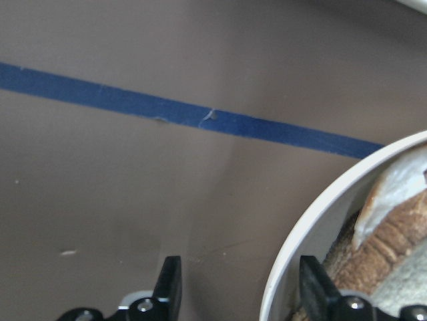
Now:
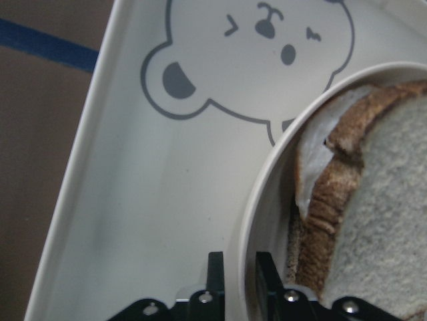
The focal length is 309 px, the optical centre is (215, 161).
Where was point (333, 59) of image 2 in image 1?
out of view
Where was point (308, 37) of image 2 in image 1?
out of view
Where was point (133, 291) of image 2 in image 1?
out of view
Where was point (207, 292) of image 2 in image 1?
on the gripper
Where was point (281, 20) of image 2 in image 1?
out of view
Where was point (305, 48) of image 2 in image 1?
out of view
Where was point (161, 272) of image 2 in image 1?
out of view
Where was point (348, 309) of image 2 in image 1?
on the gripper
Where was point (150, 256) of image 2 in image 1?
out of view
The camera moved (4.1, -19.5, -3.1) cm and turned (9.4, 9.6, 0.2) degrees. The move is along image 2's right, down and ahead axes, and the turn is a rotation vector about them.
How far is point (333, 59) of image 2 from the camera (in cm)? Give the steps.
Match in image 1: out of view, so can't triangulate
Depth by eye ≈ 18.3 cm
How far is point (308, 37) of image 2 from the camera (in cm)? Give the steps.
Match in image 1: out of view, so can't triangulate
Depth by eye ≈ 17.4 cm
